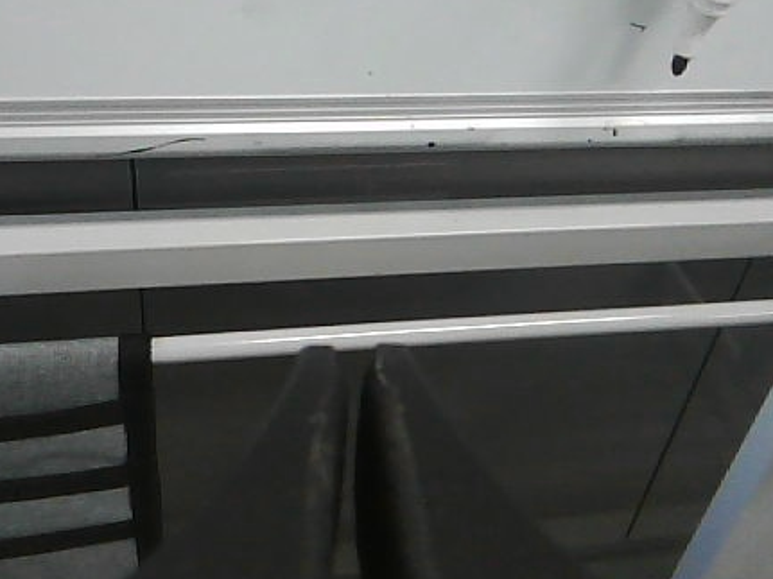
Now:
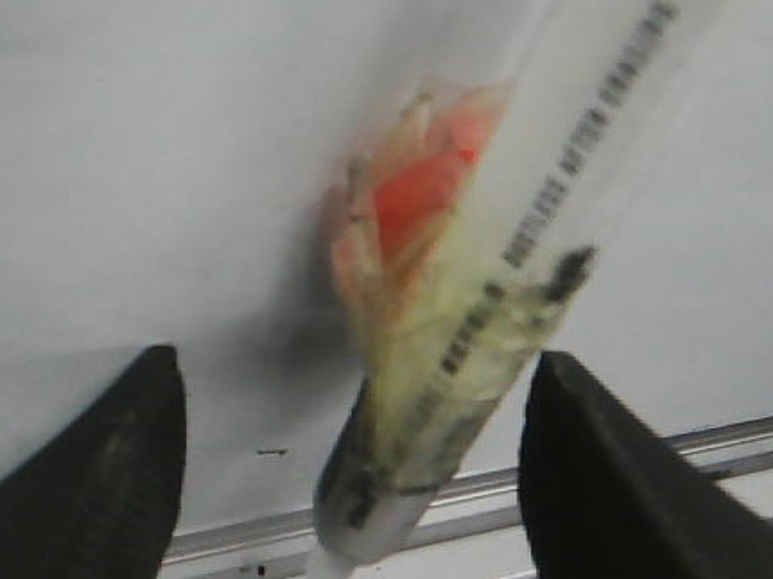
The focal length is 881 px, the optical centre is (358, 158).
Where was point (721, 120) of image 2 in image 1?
out of view
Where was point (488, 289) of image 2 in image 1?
out of view
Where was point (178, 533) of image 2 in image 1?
[574, 90]
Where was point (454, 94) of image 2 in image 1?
out of view
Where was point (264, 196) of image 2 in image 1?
out of view
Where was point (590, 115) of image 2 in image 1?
out of view
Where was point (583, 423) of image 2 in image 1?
on the gripper
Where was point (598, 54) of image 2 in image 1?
out of view
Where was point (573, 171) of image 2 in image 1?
out of view
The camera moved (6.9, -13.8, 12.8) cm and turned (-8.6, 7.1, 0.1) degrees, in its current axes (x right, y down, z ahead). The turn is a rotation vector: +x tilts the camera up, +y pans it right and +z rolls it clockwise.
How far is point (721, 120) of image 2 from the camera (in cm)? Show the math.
Same point in image 1: out of view, so can't triangulate
Depth: about 12.3 cm
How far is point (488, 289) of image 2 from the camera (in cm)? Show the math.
Same point in image 1: out of view, so can't triangulate
Depth: about 9.2 cm
